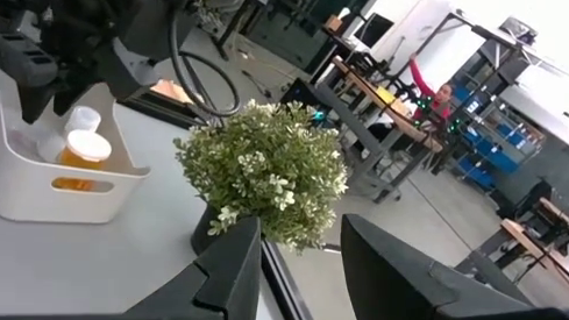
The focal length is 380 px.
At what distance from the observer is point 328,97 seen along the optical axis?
11.945 feet

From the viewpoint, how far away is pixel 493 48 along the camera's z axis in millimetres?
4188

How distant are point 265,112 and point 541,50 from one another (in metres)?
5.09

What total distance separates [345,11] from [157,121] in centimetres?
416.9

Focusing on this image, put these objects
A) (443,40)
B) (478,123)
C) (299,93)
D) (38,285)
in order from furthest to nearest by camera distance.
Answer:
(478,123) > (443,40) > (299,93) > (38,285)

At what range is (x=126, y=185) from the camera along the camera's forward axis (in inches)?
14.67

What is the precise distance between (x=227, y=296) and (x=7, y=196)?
0.35 metres

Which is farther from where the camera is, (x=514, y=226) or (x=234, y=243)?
(x=514, y=226)

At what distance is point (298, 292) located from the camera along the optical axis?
19.56 inches

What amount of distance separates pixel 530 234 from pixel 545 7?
3.12 metres

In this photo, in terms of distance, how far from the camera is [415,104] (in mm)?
3540

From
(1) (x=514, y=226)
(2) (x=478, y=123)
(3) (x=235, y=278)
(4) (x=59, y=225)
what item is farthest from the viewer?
(2) (x=478, y=123)

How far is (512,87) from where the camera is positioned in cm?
464.9

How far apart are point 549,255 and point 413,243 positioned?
1251 millimetres

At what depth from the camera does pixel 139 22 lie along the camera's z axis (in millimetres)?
305

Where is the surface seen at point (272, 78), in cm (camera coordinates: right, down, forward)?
(-14.5, -98.1, 459.0)

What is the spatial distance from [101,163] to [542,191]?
521.7 cm

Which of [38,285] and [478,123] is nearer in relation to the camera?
[38,285]

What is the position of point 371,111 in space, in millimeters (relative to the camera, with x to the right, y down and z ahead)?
(825, -463, 3632)

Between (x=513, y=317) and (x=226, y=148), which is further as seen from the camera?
(x=226, y=148)

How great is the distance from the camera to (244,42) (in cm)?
497.0

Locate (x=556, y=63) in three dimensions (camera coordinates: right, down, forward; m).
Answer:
(3.059, -1.084, 4.325)

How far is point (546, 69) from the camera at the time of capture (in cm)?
441.9
